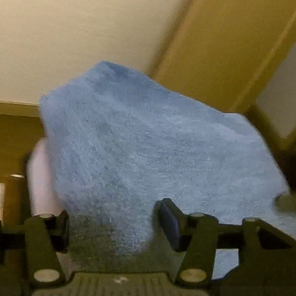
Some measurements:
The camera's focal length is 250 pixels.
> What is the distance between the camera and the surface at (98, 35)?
100.7 centimeters
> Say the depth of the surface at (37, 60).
98.3 centimeters
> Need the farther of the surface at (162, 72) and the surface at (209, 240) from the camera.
the surface at (162, 72)
